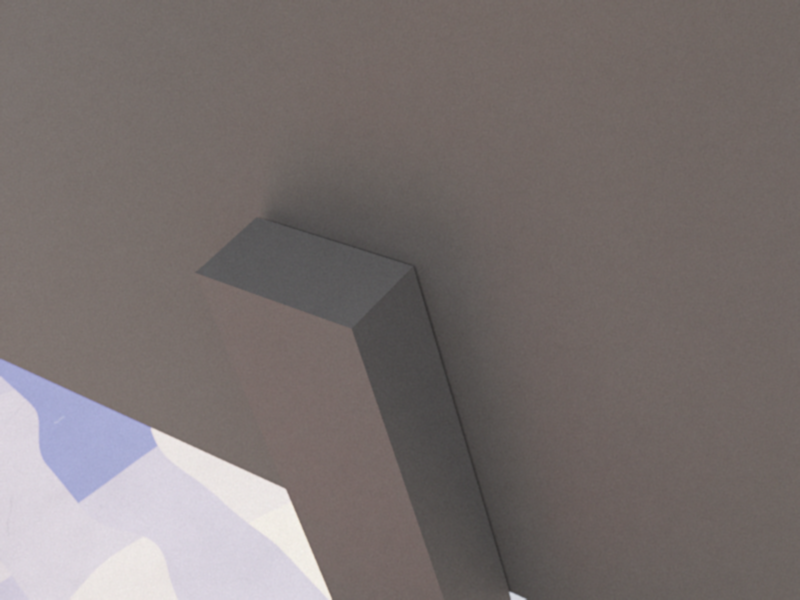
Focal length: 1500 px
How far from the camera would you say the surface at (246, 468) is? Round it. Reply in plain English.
About 52 cm from the camera.
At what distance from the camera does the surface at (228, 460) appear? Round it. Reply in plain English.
Approximately 53 cm.
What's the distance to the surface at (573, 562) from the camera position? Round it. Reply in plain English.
About 42 cm from the camera.
